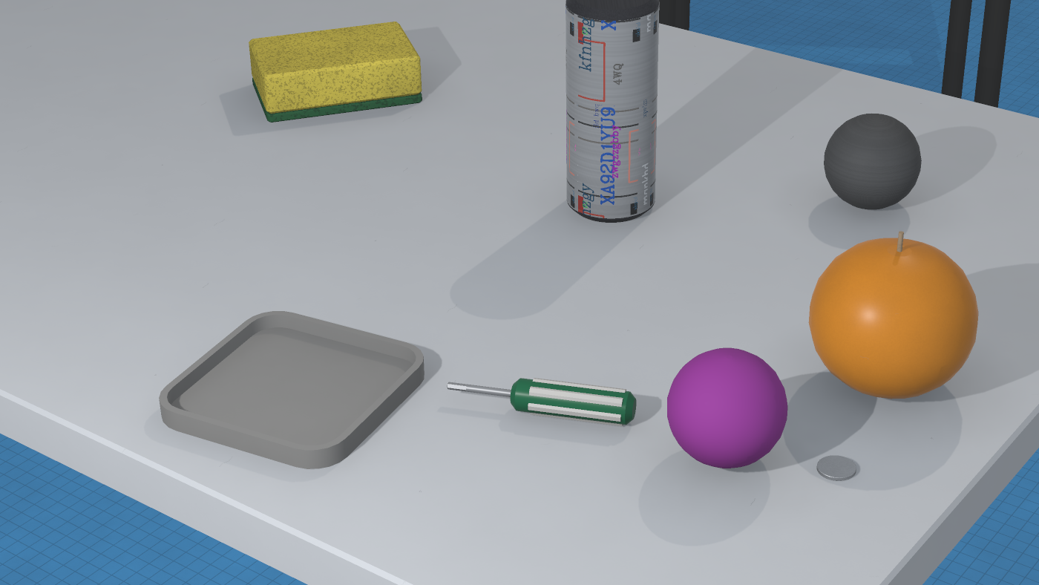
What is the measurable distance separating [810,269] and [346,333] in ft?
0.876

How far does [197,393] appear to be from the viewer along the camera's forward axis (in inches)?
37.25

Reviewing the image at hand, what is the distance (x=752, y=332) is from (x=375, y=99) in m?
0.368

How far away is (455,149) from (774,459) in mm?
382

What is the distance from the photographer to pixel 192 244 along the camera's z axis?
1.089 meters

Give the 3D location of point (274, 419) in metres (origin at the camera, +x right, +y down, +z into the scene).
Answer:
(-0.121, 0.063, 0.924)

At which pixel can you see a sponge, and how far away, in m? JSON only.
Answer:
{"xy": [335, 71], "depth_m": 1.227}

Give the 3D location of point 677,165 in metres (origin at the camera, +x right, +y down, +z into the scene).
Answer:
(0.099, -0.080, 1.168)

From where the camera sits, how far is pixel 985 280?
1.037 m

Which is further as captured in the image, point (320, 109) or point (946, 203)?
point (320, 109)

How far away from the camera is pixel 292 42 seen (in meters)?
1.264

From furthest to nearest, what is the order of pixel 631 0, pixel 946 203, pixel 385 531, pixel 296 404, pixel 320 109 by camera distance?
pixel 320 109
pixel 946 203
pixel 631 0
pixel 296 404
pixel 385 531

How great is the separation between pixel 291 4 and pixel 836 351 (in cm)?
65.3

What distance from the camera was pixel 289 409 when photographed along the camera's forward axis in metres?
0.932

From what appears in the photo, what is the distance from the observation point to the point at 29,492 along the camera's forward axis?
6.288 feet

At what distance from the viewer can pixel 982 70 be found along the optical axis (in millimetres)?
2158

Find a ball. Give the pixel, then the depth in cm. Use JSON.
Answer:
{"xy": [726, 407], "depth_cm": 85.2}

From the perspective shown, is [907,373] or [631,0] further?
[631,0]

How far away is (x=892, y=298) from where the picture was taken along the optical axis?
892 millimetres
